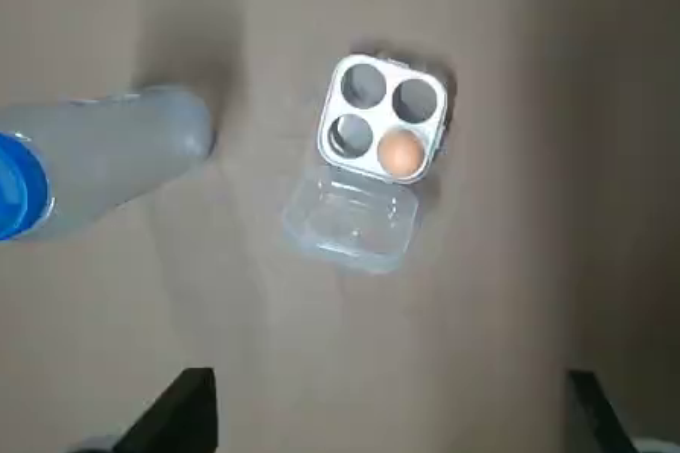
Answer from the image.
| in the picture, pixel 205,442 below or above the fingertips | Below. |
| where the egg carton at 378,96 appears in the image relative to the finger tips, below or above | Above. |
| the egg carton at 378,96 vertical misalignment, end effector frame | 8.4 centimeters up. |
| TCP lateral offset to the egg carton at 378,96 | 4.2 centimeters left. |
